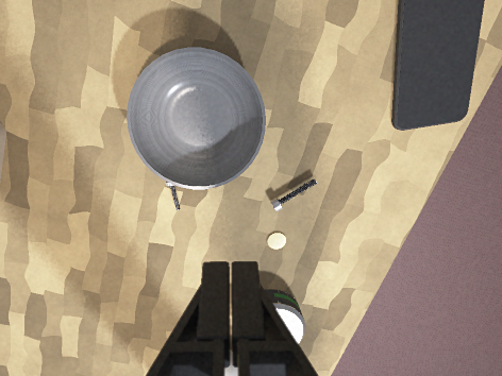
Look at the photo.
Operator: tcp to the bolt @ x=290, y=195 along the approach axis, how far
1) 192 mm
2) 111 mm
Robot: 1
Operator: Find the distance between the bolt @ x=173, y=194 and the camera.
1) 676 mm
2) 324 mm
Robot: 2
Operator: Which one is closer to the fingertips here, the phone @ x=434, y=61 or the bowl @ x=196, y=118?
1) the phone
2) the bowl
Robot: 2
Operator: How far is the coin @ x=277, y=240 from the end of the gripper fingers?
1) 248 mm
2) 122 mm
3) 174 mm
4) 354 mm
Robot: 1
